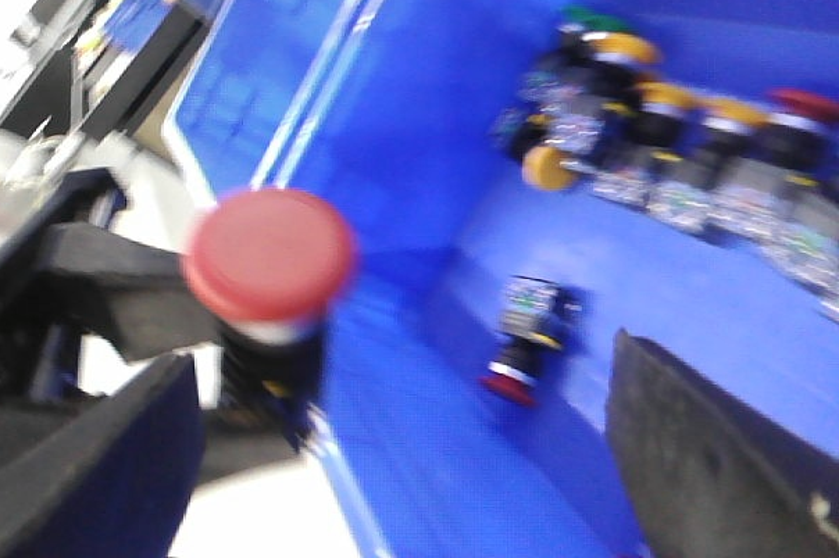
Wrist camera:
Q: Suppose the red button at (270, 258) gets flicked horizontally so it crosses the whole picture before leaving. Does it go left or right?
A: Right
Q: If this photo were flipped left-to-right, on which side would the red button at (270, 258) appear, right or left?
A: Right
